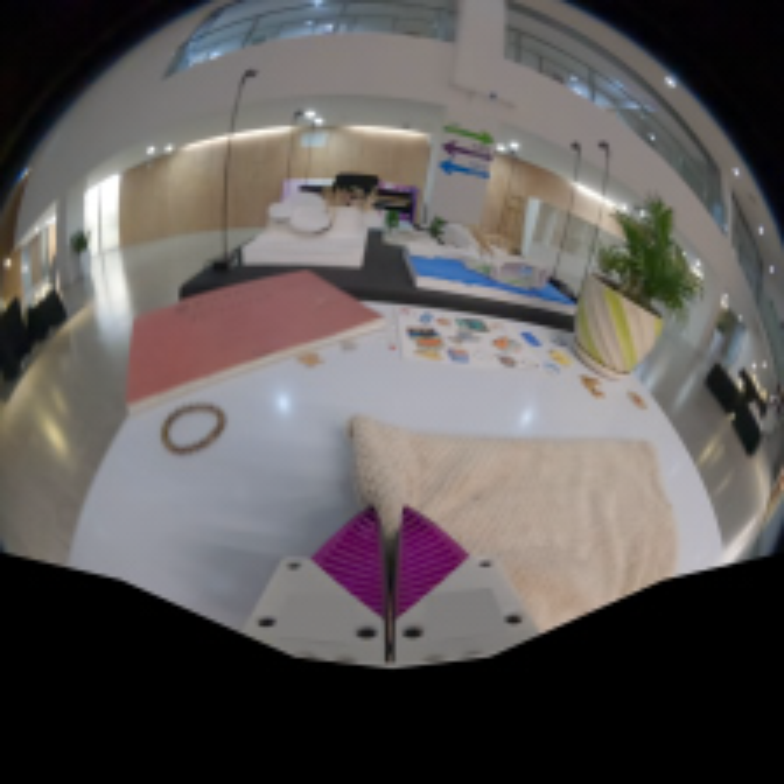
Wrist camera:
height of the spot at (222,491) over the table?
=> 0.0 inches
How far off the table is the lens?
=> 8.4 inches
